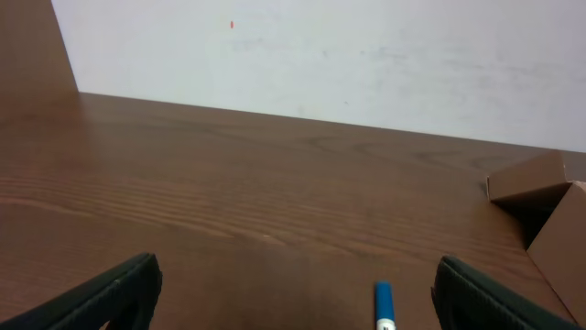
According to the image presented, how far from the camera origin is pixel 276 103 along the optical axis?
620 millimetres

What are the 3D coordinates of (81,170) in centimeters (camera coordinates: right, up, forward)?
(-30.4, -0.8, 41.7)

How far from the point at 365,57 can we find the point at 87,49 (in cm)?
56.9

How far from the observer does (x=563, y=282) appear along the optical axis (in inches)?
11.24

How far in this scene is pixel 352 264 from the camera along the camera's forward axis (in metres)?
0.312

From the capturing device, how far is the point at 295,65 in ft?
1.889

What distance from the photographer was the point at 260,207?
1.247 feet

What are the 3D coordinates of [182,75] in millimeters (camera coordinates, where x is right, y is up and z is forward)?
(-235, 187, 617)

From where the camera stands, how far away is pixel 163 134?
1.736ft

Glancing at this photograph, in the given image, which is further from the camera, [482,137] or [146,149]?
[482,137]

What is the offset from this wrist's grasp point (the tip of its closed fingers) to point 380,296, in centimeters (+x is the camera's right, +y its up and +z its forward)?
(7.9, -8.6, 17.5)

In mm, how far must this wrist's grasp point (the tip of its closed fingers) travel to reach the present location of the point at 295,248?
237

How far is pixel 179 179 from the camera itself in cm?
42.0

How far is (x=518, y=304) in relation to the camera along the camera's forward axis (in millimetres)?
64

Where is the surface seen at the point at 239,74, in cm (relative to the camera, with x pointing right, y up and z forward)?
(-11.3, 18.4, 60.1)

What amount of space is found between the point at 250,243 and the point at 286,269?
0.052 metres

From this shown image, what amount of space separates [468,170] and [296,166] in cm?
28.9

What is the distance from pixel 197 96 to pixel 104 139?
0.680ft

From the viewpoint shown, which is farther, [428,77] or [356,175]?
[428,77]

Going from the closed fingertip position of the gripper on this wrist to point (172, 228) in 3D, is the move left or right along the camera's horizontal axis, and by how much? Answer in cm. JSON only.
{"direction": "left", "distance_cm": 13.9}

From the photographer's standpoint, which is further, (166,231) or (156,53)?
(156,53)

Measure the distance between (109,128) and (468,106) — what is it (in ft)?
2.201

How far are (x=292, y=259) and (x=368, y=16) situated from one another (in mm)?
432

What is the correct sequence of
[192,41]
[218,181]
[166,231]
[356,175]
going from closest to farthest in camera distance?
1. [166,231]
2. [218,181]
3. [356,175]
4. [192,41]

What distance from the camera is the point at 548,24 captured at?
48.3cm

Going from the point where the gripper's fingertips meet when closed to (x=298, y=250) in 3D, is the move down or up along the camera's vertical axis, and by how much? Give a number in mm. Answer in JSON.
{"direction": "down", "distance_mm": 59}

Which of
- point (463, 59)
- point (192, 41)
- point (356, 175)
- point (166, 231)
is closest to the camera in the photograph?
point (166, 231)
